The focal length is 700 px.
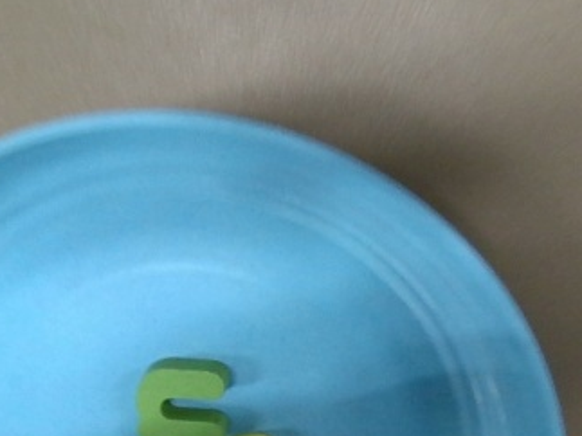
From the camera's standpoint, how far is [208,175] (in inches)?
6.94

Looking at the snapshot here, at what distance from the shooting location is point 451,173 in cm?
18.3

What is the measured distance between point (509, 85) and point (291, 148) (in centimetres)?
5.8

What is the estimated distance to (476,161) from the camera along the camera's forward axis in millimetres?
182

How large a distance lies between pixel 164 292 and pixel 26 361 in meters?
0.045

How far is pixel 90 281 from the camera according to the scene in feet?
0.617

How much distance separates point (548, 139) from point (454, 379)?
0.218 feet

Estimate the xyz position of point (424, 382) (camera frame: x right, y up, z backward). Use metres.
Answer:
(0.036, -0.045, -0.185)

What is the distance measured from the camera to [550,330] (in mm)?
188

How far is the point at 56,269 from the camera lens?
18.7cm

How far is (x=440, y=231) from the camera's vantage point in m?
0.167

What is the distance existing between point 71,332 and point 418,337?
0.095 meters

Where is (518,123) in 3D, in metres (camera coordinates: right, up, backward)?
(0.057, 0.024, -0.179)

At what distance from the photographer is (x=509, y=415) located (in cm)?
17.9

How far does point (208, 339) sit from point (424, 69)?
90mm

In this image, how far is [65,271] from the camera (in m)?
0.187

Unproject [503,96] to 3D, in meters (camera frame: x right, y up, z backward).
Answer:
(0.053, 0.030, -0.178)

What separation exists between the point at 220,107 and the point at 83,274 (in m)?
0.058
